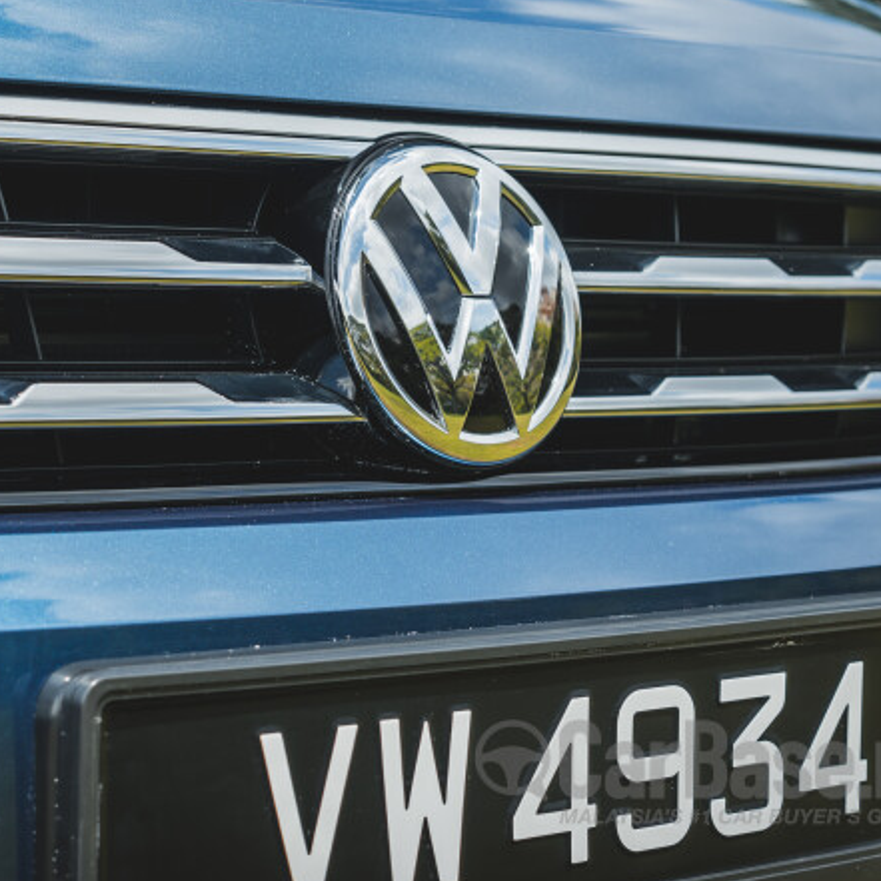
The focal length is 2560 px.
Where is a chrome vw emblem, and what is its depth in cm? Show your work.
Location: (454, 300)
Endpoints: (394, 144), (514, 456)
Size in the image = sqrt((514 - 394)^2 + (456 - 144)^2) = 334 px
Real size ≈ 14.0 cm
Distance = focal length * real size / size in the image = 2560 * 14.0 / 334 = 107.3 cm
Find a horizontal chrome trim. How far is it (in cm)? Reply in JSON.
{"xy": [80, 128], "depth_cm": 103.1}
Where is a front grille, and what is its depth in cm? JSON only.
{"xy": [120, 298], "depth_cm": 106.5}
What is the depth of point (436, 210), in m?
1.08
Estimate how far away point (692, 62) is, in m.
1.20
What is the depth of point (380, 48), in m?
1.11
